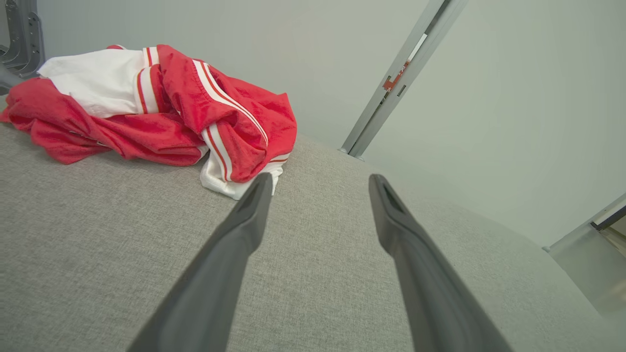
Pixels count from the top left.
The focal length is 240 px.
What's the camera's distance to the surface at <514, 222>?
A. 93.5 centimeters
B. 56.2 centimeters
A
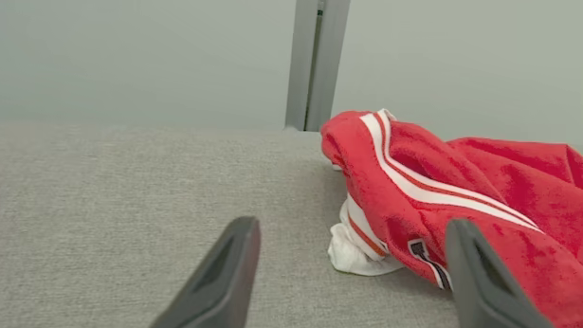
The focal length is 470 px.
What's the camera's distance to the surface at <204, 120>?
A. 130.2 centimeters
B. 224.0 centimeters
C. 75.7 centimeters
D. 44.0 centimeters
C
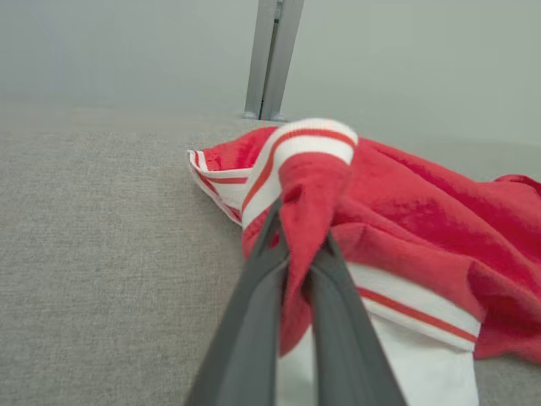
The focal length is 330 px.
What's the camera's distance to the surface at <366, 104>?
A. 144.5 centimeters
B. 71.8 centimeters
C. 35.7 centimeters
B
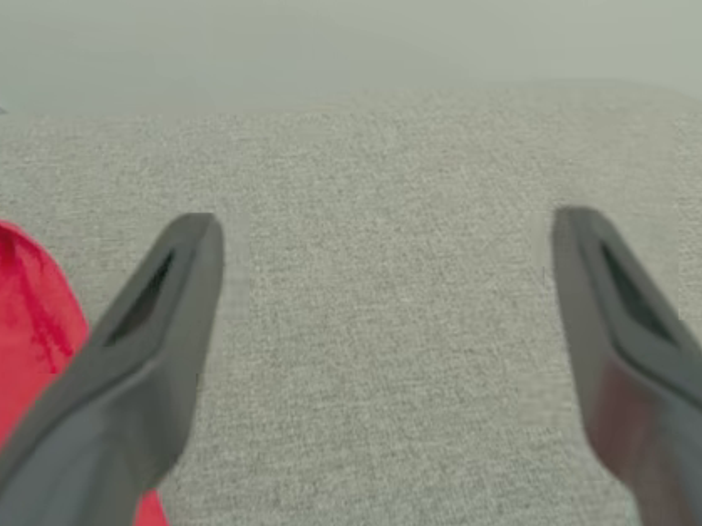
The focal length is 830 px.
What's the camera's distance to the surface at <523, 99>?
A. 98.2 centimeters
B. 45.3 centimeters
B
